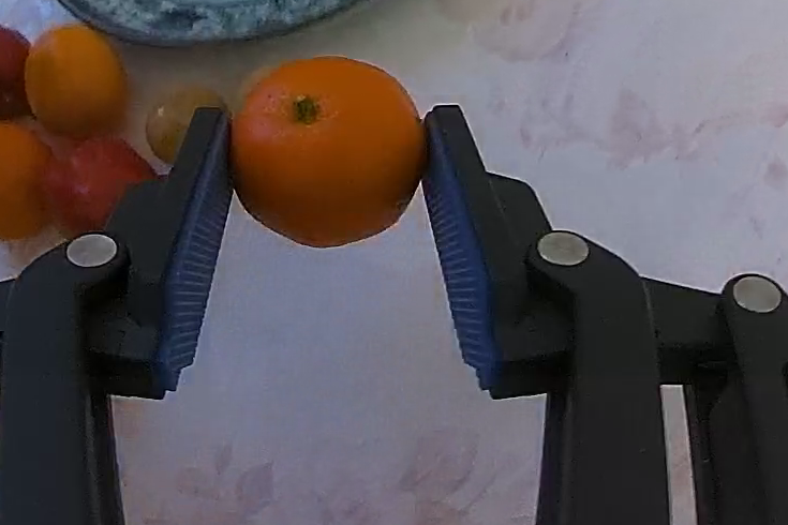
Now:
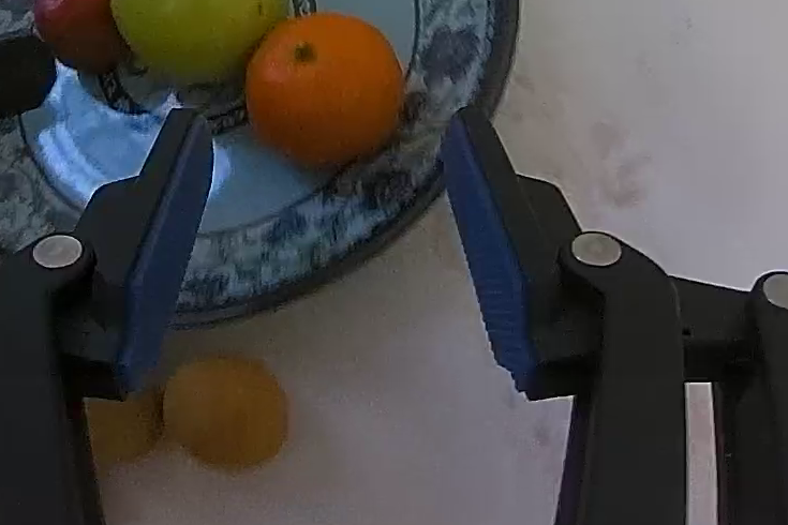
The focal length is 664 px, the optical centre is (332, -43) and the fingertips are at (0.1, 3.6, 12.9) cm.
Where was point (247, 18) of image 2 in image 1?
out of view
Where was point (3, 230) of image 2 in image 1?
[100, 9]
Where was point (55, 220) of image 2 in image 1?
[142, 4]
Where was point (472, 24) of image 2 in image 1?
out of view
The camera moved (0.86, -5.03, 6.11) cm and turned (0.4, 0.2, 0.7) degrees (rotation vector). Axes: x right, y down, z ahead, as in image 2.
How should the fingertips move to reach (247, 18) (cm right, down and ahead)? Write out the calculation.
In image 1: out of view, so can't triangulate
Estimated depth ~ 15.3 cm
Right of the camera = (x - centre x) * depth / focal length = (247 - 332) * 15.3 / 664 = -2.0 cm
Down from the camera = (y - centre y) * depth / focal length = (18 - (-43)) * 15.3 / 664 = 1.4 cm
Offset = (right, down, depth) - fingertips = (-2.0, 1.4, 15.3) - (0.1, 3.6, 12.9) = (-2.1, -2.2, 2.4) cm
Would closing now pinch that exact spot? no
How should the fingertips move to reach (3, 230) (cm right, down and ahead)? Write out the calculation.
In image 1: (100, 9)
Lens distortion: too large to triangulate
Estimated depth ~ 14.5 cm
Right of the camera ~ -8.5 cm
Down from the camera ~ 7.0 cm
Offset = (right, down, depth) - fingertips = (-8.5, 7.0, 14.5) - (0.1, 3.6, 12.9) = (-8.6, 3.4, 1.6) cm
Would closing now pinch that exact spot? no
